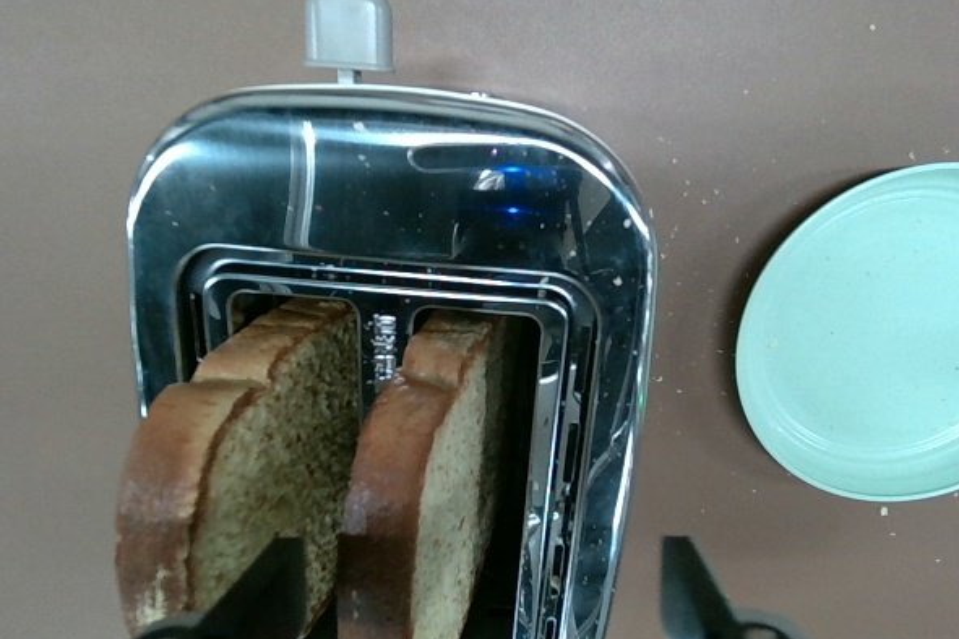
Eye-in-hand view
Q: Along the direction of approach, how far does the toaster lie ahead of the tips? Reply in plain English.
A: The along-axis distance from the fingertips to the toaster works out to 0.3 inches.
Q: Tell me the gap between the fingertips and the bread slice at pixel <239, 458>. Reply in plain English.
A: From the fingertips, the distance to the bread slice at pixel <239, 458> comes to 2.6 inches.
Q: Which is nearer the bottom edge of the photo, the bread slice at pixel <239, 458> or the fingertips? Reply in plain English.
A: The fingertips are closer to the bottom edge than the bread slice at pixel <239, 458>.
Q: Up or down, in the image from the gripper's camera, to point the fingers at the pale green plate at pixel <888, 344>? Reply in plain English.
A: For the fingers to point right at the pale green plate, the wrist-cam view says move up.
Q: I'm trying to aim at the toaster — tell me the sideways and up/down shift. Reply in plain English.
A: Lining the jaws up with the toaster requires a translation of 1.0 inches to the left and 3.6 inches up.
